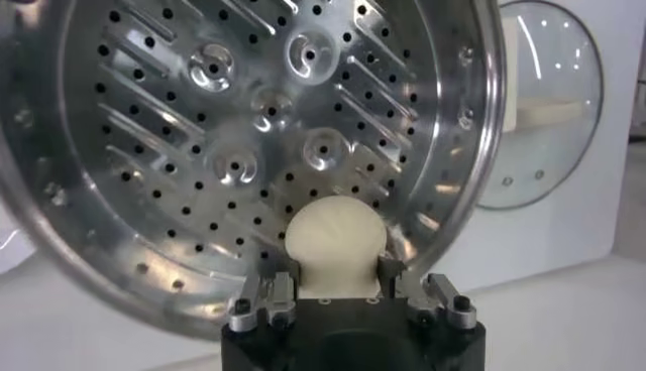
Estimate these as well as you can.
[request] Which of the point at (62, 325) and the point at (590, 71) is the camera farther from?
[reply] point at (590, 71)
[request] Can you estimate how far the point at (40, 219) is from the point at (347, 45) (centimeters)? Number only.
[reply] 23
[request] What's the distance to the point at (40, 219) from the camera position (centimeters)? Number only.
[reply] 18
[request] How far from the camera would you say the point at (558, 316) is (centimeters)? Number only.
[reply] 46
